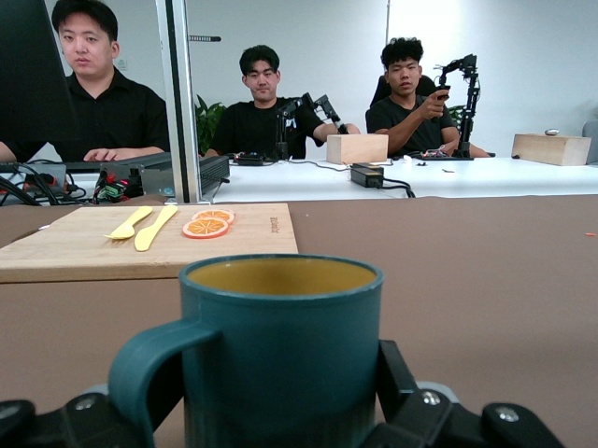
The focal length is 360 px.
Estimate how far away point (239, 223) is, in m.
0.488
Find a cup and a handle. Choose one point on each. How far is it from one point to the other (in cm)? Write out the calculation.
Cup: pixel (275, 336), depth ≈ 10.7 cm
Handle: pixel (142, 361), depth ≈ 9.8 cm
Gap across the image ≈ 3.6 cm
Depth gap = 10.7 − 9.8 = 0.9 cm
Straight-line distance = √(gap across the image² + depth gap²) = √(3.6² + 0.9²) = 3.7 cm
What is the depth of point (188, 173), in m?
0.616
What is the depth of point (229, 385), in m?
0.111
